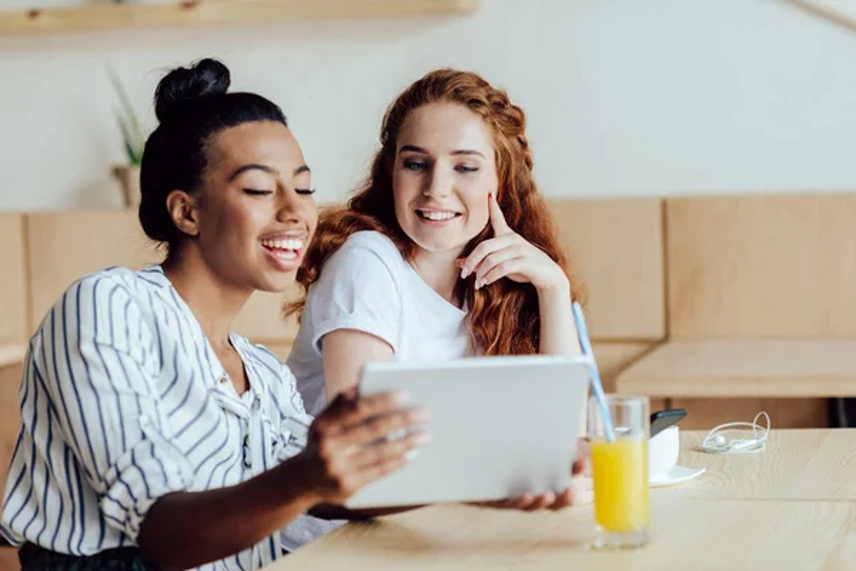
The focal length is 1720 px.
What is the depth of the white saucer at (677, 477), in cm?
197.1
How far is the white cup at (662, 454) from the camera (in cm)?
198.6
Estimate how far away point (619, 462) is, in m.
1.656
